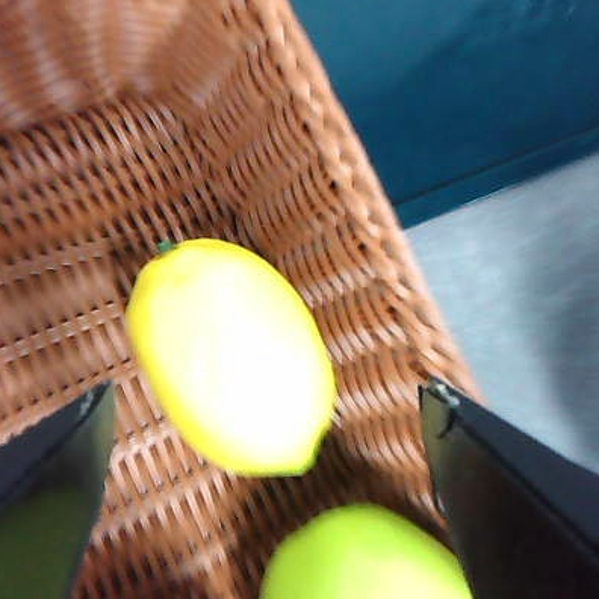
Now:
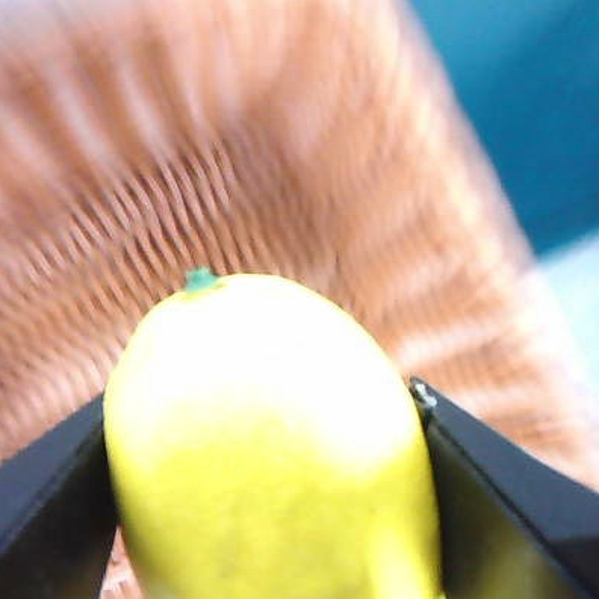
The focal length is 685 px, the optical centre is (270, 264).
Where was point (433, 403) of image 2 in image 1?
on the gripper
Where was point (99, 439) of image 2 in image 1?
on the gripper
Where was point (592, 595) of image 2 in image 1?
on the gripper
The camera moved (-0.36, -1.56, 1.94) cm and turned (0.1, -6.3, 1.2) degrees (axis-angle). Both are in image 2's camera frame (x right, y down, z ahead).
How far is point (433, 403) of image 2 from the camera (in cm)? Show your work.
In image 1: it moves with the camera, so can't triangulate
Depth ≈ 11.8 cm
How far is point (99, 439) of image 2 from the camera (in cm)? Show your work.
In image 1: it moves with the camera, so can't triangulate
Depth ≈ 10.8 cm
